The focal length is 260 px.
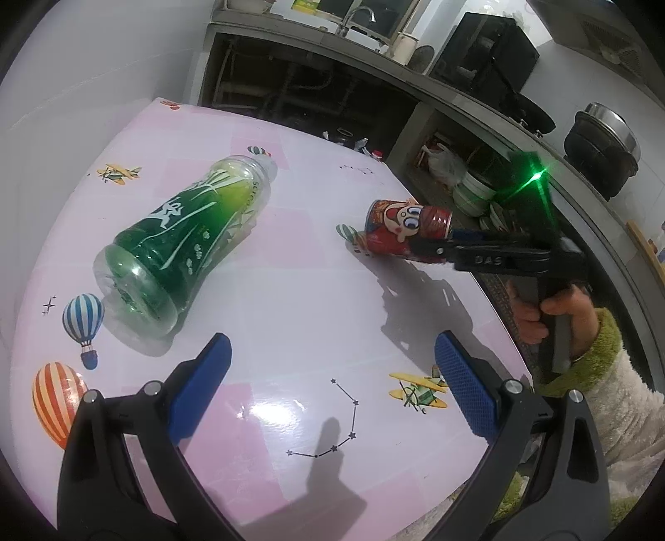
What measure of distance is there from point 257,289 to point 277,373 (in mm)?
75

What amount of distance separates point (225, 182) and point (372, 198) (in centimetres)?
27.5

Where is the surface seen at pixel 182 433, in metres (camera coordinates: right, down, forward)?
(-0.048, 0.053, 0.057)

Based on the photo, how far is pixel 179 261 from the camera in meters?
0.133

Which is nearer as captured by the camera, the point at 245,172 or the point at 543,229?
the point at 543,229

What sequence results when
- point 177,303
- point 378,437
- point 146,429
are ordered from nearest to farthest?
point 146,429 < point 177,303 < point 378,437

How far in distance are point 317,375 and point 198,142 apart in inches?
14.85

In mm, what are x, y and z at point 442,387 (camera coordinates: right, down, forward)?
(106, 119, 213)

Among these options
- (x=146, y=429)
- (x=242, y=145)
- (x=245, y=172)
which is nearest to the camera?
(x=146, y=429)

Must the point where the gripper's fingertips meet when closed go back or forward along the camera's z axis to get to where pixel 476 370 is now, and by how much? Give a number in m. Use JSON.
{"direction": "back", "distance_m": 0.054}

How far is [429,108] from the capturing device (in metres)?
0.915

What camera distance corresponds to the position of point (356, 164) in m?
0.493

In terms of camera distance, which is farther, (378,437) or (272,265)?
(272,265)

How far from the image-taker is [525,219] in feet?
0.521

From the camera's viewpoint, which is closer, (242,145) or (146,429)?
(146,429)

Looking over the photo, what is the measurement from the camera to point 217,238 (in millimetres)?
171

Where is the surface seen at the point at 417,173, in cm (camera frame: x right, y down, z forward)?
(37.8, -41.7, 106.2)

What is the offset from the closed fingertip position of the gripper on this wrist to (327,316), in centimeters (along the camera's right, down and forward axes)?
(-0.6, 1.0, 9.2)

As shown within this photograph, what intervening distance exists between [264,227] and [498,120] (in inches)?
30.94

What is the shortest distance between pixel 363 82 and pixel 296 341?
1491 mm

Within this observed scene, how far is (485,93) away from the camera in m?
0.789

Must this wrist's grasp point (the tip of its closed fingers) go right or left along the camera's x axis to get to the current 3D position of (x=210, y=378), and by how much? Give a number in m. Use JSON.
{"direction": "left", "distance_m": 0.049}

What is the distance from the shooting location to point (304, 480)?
12.2 centimetres

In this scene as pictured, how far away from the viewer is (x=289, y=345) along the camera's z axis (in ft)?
0.621

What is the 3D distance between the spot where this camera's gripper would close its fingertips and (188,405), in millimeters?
82

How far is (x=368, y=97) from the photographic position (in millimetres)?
1273

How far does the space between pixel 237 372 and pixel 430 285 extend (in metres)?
0.254
